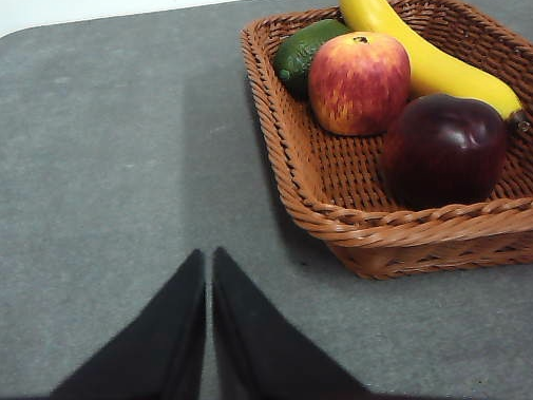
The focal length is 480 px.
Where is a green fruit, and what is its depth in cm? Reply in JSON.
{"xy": [291, 62], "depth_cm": 38.0}
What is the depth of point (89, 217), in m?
0.324
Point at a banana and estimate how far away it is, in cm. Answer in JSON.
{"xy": [437, 72], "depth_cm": 34.0}
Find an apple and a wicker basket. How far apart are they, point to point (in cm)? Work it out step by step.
Apple: at (360, 72), depth: about 31.4 cm
Wicker basket: at (331, 193), depth: about 30.1 cm
Gap in the image plane: about 8.1 cm
Depth gap = 31.4 - 30.1 = 1.3 cm
Total distance = sqrt(gap in the image plane^2 + depth gap^2) = sqrt(8.1^2 + 1.3^2) = 8.2 cm
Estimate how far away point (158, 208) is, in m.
0.325
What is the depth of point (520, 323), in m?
0.225
